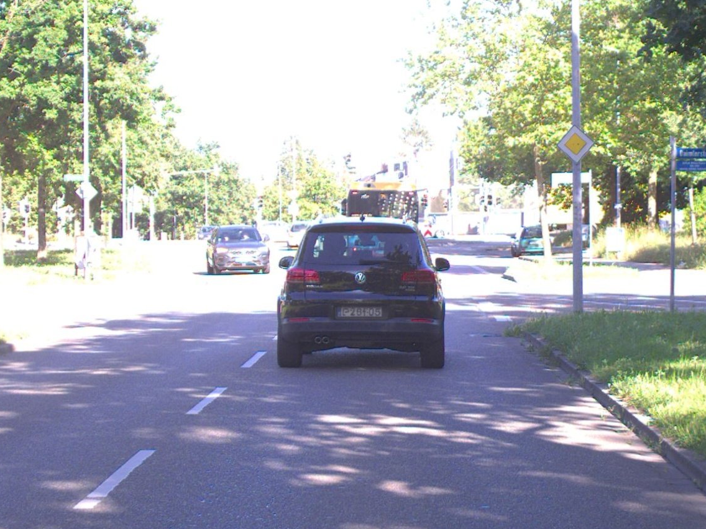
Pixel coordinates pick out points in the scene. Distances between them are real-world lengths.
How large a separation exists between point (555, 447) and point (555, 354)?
36.1 feet

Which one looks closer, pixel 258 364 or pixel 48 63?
pixel 258 364

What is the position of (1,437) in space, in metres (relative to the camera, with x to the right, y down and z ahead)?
(-2.63, 1.29, 16.05)

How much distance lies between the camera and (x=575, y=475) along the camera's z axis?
1336 cm

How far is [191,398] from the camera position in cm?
1922

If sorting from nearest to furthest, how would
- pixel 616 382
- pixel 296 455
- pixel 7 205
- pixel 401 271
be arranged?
pixel 296 455 < pixel 616 382 < pixel 401 271 < pixel 7 205

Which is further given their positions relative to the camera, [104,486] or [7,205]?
[7,205]

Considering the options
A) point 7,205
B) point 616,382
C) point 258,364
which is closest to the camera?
point 616,382

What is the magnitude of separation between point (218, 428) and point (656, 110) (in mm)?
47013

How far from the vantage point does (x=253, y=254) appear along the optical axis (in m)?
68.3

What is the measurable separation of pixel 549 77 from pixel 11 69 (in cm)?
1577

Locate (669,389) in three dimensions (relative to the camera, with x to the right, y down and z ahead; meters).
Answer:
(2.59, 1.02, 17.41)

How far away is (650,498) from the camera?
1227 cm

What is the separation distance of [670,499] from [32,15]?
51784 mm

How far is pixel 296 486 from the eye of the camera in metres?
12.8

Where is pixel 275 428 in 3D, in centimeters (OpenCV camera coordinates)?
(-60, 126, 1648)

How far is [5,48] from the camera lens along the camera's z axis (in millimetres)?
63774

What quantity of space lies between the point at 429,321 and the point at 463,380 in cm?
74

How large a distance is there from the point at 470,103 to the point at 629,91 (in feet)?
17.0

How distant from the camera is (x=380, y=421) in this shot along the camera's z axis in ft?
55.8

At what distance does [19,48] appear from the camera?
62036 mm

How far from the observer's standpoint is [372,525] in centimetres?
1107

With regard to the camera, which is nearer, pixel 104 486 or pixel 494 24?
pixel 104 486
